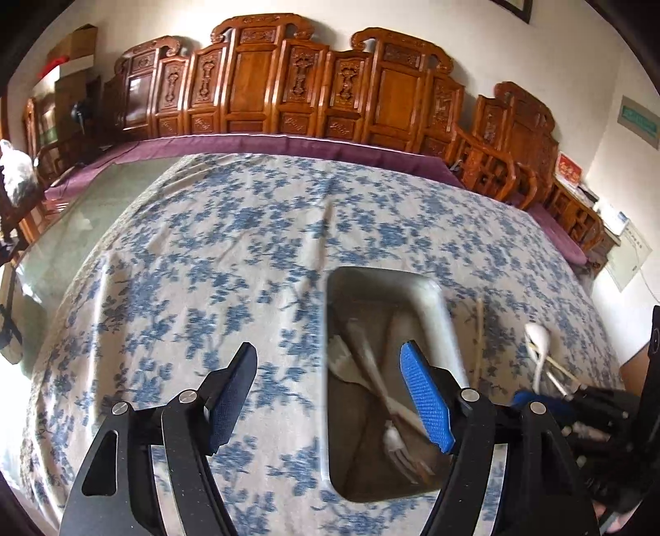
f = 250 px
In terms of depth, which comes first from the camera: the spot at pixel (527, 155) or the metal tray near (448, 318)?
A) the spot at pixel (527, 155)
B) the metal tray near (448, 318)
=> B
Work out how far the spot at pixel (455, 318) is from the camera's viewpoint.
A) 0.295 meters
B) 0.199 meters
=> A
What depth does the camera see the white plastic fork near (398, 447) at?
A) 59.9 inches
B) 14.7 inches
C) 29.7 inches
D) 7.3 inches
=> D
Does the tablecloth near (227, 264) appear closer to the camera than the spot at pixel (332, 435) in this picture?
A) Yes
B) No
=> B
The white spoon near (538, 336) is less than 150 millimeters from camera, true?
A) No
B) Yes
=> A
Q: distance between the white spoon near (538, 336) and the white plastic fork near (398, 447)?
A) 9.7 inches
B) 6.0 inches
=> A
